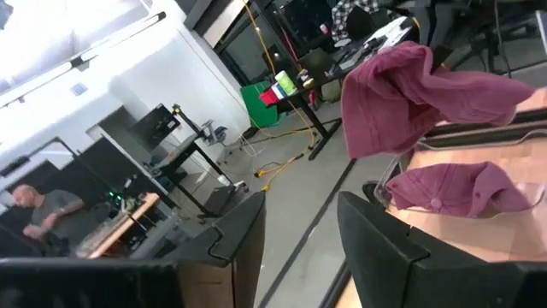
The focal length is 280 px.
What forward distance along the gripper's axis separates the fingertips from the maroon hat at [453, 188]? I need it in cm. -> About 28.4 cm.
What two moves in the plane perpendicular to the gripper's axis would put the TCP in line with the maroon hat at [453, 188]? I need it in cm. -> 26.0 cm to the right and 13.4 cm down.
